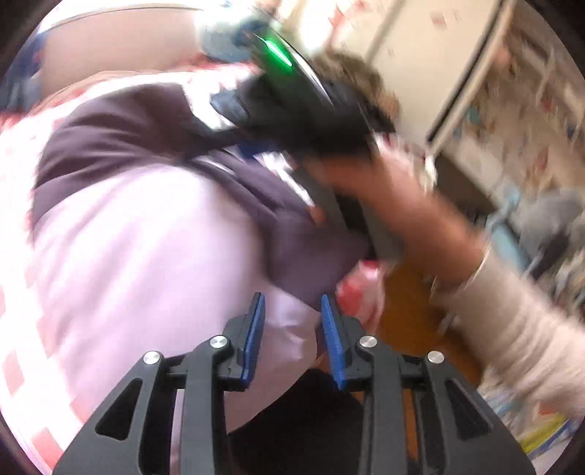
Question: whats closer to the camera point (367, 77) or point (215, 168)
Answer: Going with point (215, 168).

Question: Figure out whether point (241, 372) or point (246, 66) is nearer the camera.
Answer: Going with point (241, 372).

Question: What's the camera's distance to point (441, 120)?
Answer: Close to 952mm.

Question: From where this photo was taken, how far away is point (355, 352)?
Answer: It's about 69mm away.

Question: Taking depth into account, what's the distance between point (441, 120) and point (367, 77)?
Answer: Approximately 500mm.

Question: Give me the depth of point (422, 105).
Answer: Somewhere near 972mm.

